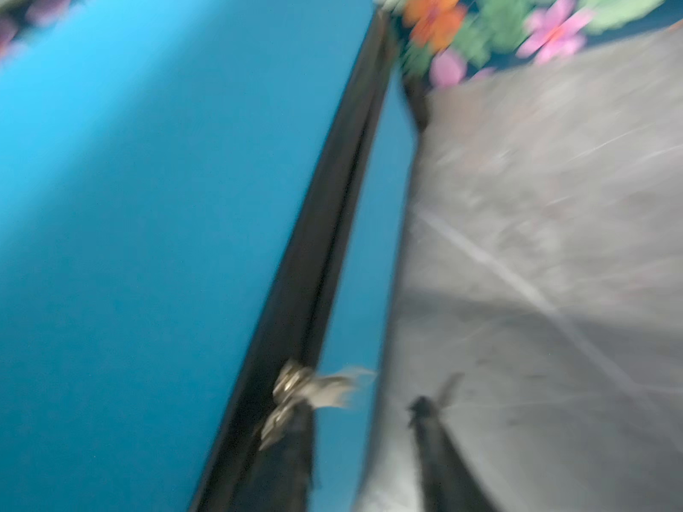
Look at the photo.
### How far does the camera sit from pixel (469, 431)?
6.3 in

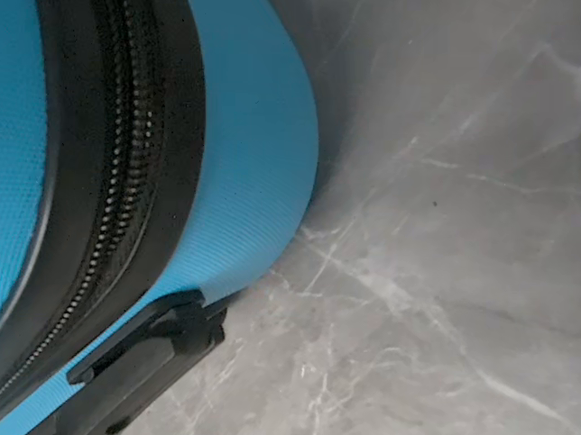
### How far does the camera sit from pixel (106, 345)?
5.9 in

